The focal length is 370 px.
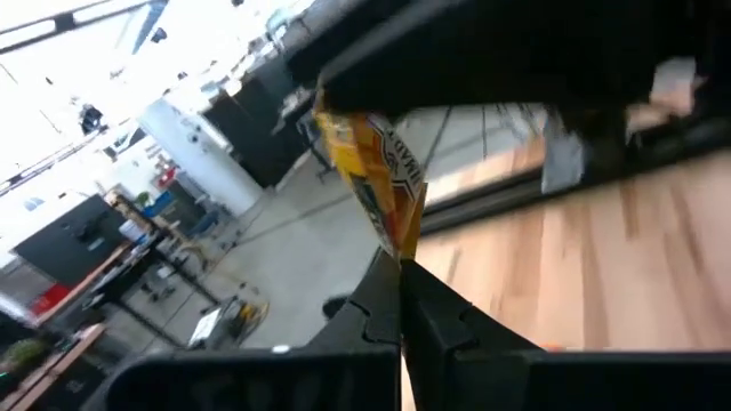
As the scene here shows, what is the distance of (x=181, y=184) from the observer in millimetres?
5148

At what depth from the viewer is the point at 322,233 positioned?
10.473 feet

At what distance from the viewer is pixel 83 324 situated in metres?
2.558

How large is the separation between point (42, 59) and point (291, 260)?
3.499 meters

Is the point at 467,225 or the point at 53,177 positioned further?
the point at 53,177

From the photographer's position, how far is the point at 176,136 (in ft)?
16.800

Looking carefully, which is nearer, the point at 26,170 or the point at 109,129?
the point at 26,170

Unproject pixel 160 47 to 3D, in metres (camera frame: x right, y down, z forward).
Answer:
(-2.729, -2.113, 4.800)

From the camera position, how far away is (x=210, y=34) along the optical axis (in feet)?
16.072

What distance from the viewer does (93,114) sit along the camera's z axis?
4649 millimetres

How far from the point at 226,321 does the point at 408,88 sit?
3142mm

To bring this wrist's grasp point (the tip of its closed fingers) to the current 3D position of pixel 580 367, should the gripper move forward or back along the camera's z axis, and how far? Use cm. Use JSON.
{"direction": "back", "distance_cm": 7.4}

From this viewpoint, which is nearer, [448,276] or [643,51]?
[643,51]

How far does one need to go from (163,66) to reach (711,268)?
19.021 ft

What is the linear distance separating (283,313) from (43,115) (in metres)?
3.921

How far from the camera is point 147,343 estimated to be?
124.63 inches

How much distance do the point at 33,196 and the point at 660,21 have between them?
5.439m

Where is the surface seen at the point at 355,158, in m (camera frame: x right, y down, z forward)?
(-0.003, -0.014, 0.100)

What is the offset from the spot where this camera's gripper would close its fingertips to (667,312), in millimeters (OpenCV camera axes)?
(229, 64, 183)

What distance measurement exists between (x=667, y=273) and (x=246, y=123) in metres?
5.167

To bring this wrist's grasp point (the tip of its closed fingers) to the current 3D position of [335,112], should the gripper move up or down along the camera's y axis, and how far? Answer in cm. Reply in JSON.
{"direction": "up", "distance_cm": 4.5}

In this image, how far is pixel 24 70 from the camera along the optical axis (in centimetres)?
382.3

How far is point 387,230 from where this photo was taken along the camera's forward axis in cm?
10.2

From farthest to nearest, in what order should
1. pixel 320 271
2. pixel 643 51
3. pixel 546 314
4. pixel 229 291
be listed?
pixel 229 291 → pixel 320 271 → pixel 546 314 → pixel 643 51

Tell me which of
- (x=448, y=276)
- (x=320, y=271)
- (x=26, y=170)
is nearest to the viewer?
(x=448, y=276)

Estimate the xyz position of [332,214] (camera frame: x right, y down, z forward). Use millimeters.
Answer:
(-324, 50, 3357)

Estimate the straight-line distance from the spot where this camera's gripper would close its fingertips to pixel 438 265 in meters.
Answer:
0.435
